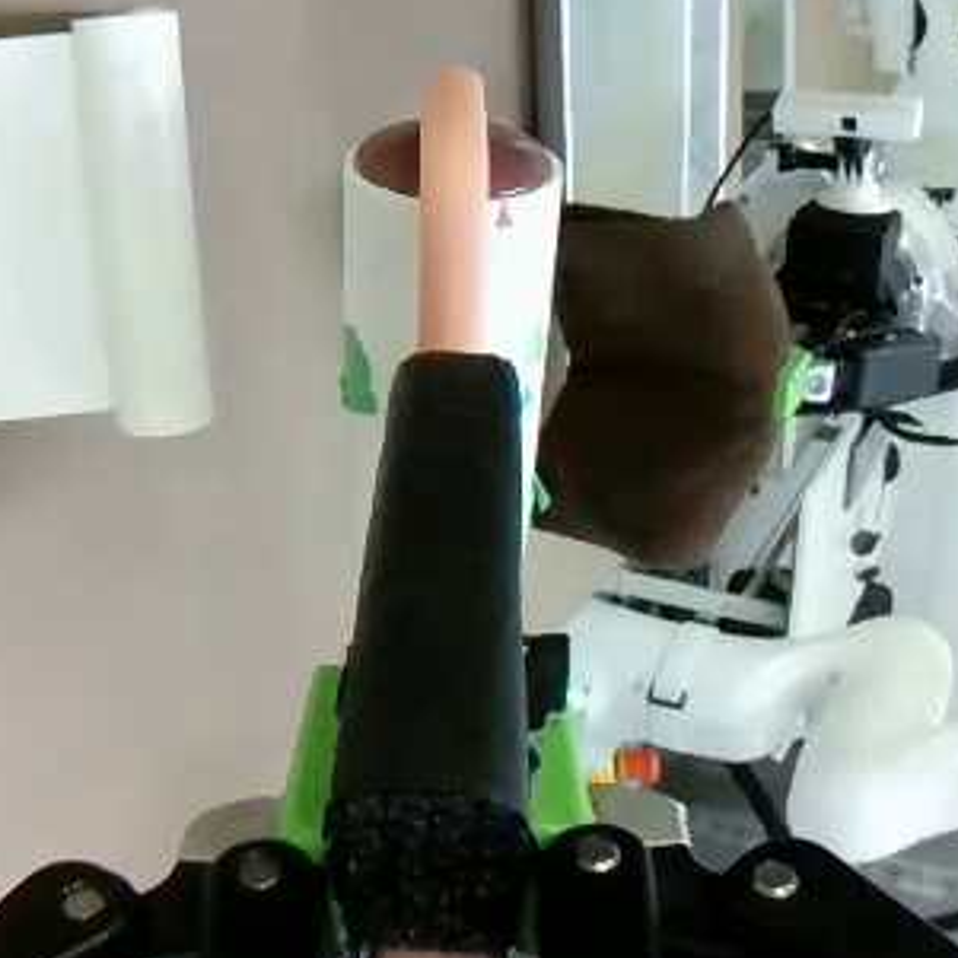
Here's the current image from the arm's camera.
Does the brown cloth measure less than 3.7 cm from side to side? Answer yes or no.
No.
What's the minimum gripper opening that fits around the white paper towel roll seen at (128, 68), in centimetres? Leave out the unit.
2.4
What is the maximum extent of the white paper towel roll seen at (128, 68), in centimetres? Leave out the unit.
10.5
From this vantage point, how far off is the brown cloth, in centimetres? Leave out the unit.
46.0
